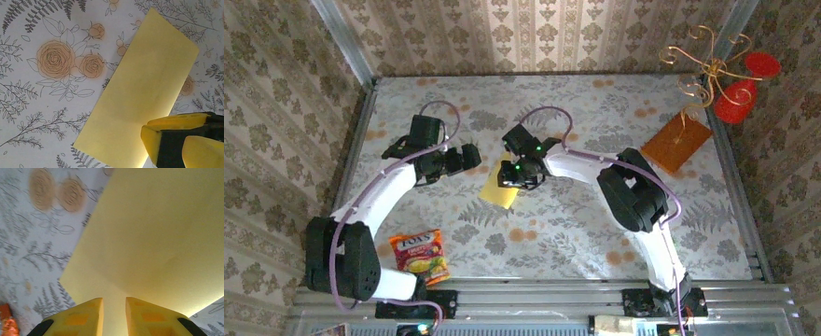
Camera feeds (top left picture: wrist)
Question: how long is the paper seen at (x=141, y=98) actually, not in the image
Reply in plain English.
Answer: It measures roughly 198 mm.

